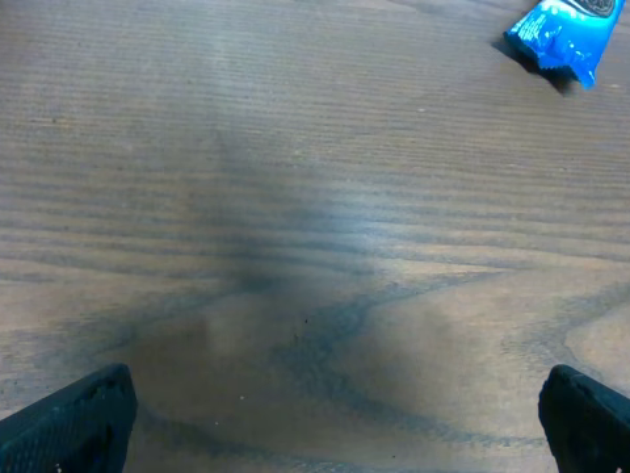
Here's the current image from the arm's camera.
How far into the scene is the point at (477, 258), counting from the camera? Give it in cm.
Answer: 20.4 cm
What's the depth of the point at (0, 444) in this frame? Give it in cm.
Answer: 6.4 cm
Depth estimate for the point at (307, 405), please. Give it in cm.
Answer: 16.8 cm
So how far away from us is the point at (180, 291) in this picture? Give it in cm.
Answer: 18.1 cm
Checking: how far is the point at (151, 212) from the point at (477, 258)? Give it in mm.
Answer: 154 mm
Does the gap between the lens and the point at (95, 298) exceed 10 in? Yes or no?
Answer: No
